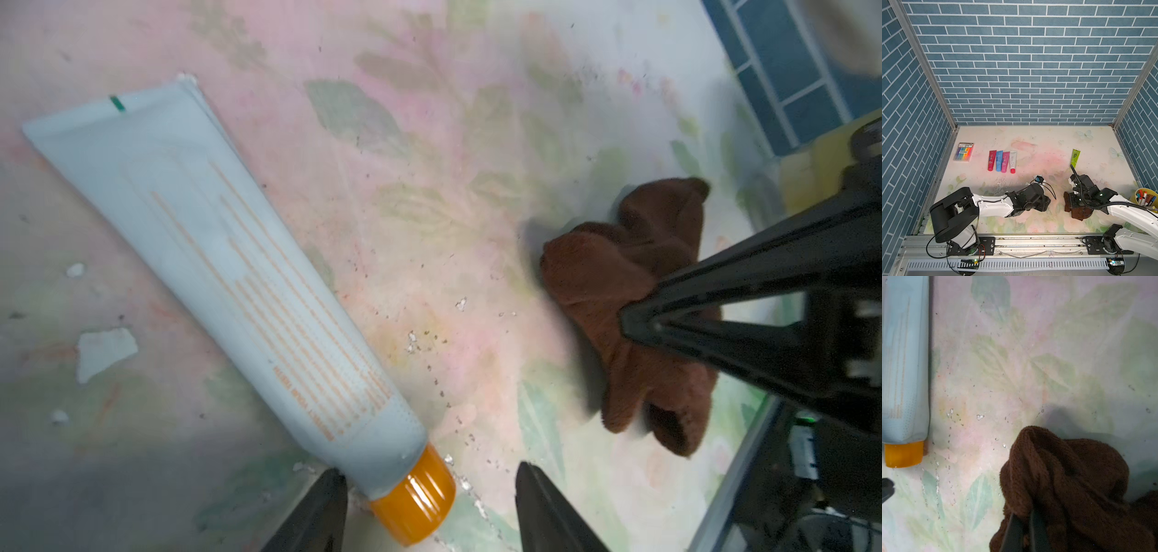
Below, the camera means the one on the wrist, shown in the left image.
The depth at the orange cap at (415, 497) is 4.0 inches.
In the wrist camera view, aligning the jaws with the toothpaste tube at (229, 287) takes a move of 2.5 inches to the left and 1.8 inches up.
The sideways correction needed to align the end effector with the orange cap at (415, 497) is 0.2 inches to the left.
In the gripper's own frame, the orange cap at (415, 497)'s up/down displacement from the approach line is 0.6 inches down.
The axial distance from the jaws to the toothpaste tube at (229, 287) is 1.0 inches.
